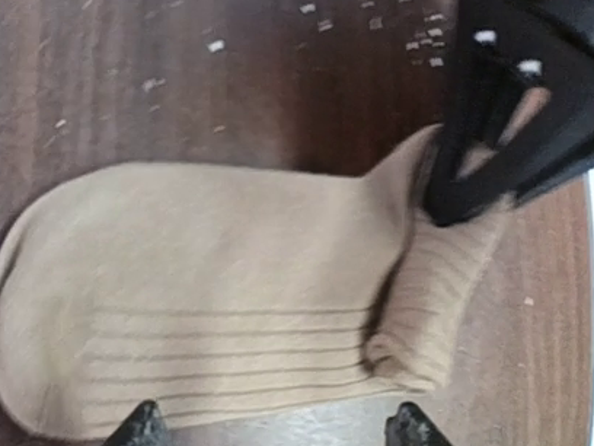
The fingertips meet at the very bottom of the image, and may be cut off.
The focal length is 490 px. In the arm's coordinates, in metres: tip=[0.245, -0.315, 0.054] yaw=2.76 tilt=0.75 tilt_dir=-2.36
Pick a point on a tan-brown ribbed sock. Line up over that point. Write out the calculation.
Tan-brown ribbed sock: pixel (210, 290)
Going straight down, the gripper lands at: (225, 389)
Gap right in the picture ~ -0.006 m
Gap up in the picture ~ 0.030 m
Picture right, in the arm's axes = (cos(yaw), sin(yaw)) = (cos(2.76), sin(2.76)) = (-0.928, 0.372)
Picture up, in the arm's axes = (-sin(yaw), cos(yaw)) = (-0.372, -0.928)
Move = gap right * picture right + gap up * picture up = -0.006 * (-0.928, 0.372) + 0.030 * (-0.372, -0.928) = (-0.006, -0.030) m
New position = tip + move = (0.245, -0.315) + (-0.006, -0.030) = (0.239, -0.345) m
Length of the move = sqrt((-0.006)**2 + (-0.030)**2) = 0.031 m
Lined up before moving (within 0.02 m)? 0.031 >= 0.02, so no
